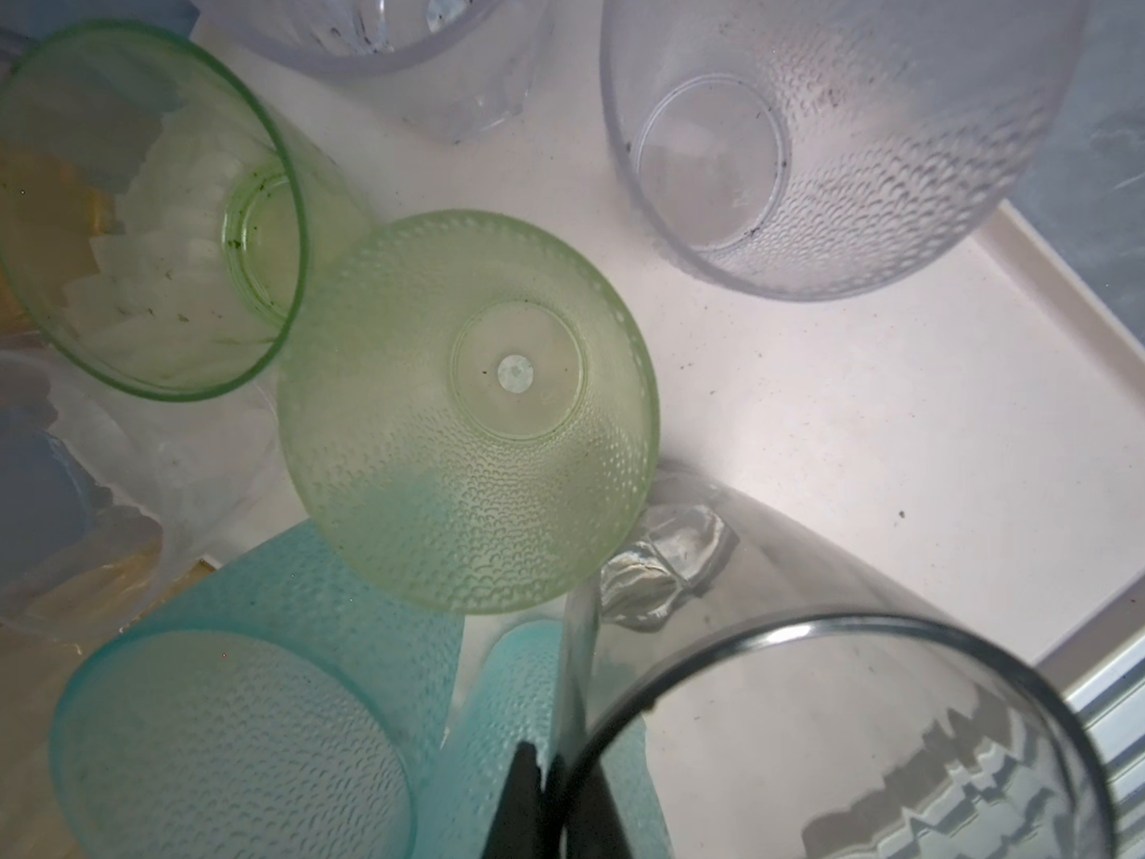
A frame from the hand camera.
With the wrist camera held in place, toward which side should the tray at (890,412) be moved to centre it horizontally in the image?
Left.

which direction does the green tumbler need to be dragged to reach the tray at (890,412), right or left?
Right.

Does the green tumbler measure less than 20 centimeters in width? Yes or no?
Yes.

Camera-relative depth: does the green tumbler move closer or farther to get to the tray at (890,412)?
Farther.

